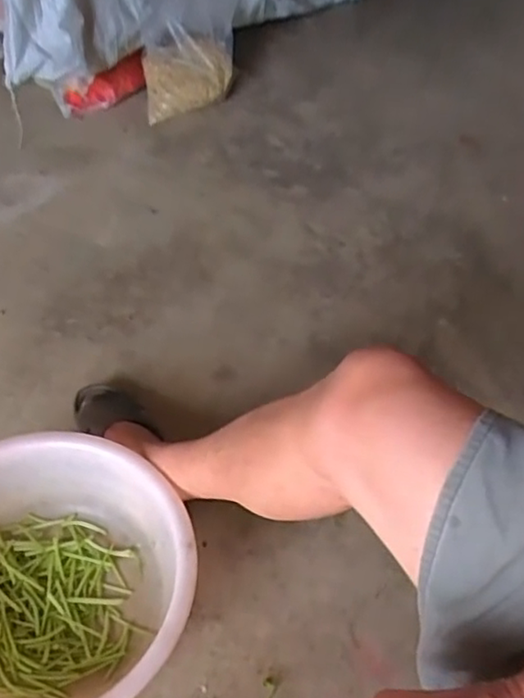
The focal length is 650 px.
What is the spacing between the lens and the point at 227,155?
165.9 cm

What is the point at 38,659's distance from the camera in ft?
2.37

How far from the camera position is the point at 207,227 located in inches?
55.12

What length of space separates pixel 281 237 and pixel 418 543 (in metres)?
0.96

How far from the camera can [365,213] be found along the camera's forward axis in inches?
55.83

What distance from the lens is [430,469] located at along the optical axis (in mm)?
468

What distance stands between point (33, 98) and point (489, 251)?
1.17 metres

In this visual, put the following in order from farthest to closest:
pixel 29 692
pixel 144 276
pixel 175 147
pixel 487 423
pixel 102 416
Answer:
1. pixel 175 147
2. pixel 144 276
3. pixel 102 416
4. pixel 29 692
5. pixel 487 423

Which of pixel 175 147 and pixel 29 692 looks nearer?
pixel 29 692

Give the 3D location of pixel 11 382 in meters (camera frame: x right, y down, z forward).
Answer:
(-0.419, 0.055, 1.043)

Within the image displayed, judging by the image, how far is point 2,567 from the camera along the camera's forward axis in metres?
0.79

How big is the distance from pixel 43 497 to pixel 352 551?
432 millimetres

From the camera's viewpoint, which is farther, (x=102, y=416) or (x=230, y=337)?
(x=230, y=337)

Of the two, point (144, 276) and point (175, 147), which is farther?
point (175, 147)

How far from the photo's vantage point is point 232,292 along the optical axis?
1216 mm

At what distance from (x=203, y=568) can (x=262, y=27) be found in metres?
2.01

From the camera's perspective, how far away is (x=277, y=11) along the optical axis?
2.35m

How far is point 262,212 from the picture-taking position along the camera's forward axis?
57.38 inches

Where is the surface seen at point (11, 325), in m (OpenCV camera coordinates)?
(-0.459, -0.042, 1.156)

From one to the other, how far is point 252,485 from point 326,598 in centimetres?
27.3

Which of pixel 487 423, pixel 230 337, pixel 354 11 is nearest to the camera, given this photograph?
pixel 487 423

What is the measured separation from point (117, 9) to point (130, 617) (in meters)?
1.56

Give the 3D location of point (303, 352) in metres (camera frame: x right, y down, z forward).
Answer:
(0.066, 0.010, 1.114)
